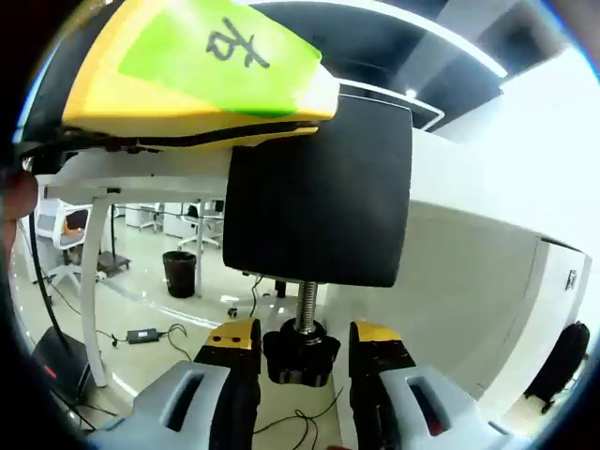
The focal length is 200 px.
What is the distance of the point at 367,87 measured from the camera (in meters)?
2.502

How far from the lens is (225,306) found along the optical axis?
3.860ft

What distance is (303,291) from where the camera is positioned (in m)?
0.080

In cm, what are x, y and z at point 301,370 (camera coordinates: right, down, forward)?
(-0.3, 6.4, 7.1)

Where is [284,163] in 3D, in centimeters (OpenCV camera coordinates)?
(-0.8, -2.0, 6.2)

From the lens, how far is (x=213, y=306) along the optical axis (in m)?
1.142

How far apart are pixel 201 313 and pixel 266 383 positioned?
651 mm

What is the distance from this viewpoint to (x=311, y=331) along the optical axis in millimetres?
82

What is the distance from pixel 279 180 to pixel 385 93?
3464 millimetres

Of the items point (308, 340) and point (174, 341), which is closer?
point (308, 340)

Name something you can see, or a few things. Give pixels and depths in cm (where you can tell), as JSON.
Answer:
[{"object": "screw", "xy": [306, 304], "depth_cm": 8.0}, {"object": "black clamp", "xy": [319, 201]}, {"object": "desk", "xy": [469, 253]}, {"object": "knob", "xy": [300, 352], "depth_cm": 7.6}]

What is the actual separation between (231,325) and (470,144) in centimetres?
333.6

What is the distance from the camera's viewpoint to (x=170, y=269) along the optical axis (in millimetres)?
1097

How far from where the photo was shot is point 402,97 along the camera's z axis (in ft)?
8.151

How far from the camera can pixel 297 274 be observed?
0.182 feet

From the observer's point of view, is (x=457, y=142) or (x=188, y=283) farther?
(x=457, y=142)

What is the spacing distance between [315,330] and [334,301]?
1.030m

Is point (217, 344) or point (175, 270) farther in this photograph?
point (175, 270)
